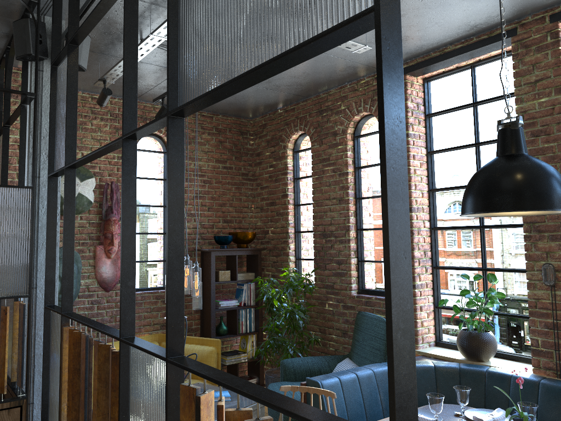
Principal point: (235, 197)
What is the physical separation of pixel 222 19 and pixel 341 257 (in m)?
3.95

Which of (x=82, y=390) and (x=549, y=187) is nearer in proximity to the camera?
(x=82, y=390)

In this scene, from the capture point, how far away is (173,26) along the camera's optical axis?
137 cm

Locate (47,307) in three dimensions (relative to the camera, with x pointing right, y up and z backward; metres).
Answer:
(-0.92, -0.54, -2.37)

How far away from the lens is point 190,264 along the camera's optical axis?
3663mm

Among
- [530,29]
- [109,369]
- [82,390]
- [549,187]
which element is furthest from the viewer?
[530,29]

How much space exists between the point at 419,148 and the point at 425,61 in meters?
0.74

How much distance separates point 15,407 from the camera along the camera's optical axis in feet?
9.29

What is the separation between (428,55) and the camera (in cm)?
410

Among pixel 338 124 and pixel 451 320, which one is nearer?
pixel 451 320

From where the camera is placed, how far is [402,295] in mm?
711

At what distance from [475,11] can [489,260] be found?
1.91 metres

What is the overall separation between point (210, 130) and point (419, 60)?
255cm

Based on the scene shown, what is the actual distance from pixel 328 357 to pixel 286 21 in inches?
159

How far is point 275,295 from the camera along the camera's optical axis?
4.72 meters

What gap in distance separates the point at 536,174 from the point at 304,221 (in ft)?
10.7

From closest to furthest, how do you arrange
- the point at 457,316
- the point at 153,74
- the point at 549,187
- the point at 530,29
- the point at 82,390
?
the point at 82,390 → the point at 549,187 → the point at 530,29 → the point at 457,316 → the point at 153,74

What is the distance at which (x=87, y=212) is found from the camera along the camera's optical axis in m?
4.94

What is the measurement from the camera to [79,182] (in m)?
4.78

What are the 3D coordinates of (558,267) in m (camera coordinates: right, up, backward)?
(2.15, -0.46, -3.21)

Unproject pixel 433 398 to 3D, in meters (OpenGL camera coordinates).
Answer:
(1.12, -1.13, -2.71)

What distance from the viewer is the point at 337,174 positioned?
4.91 m
